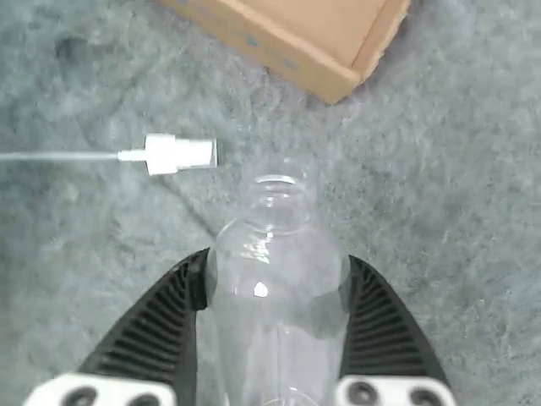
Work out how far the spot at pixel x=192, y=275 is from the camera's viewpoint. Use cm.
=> 11.8 centimeters
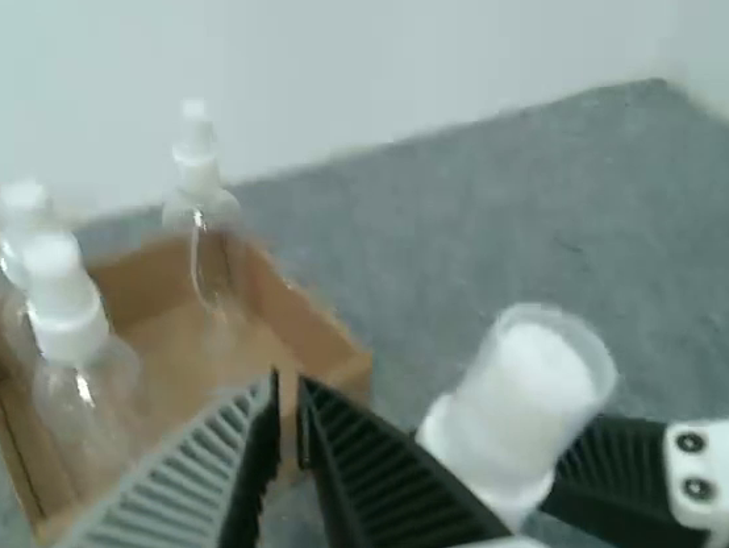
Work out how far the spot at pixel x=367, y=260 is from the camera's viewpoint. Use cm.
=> 49.8 centimeters
